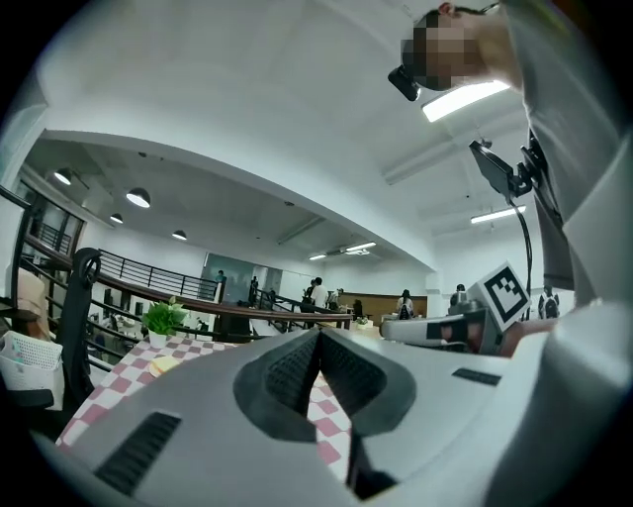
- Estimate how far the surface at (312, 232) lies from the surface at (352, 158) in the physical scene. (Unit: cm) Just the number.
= 338.6
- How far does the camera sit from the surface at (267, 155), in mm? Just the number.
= 1311
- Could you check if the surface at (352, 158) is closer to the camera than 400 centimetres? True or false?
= True
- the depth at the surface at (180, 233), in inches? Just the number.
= 162.0
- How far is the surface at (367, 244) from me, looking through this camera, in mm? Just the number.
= 4608
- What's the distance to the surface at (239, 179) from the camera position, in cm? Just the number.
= 125.1
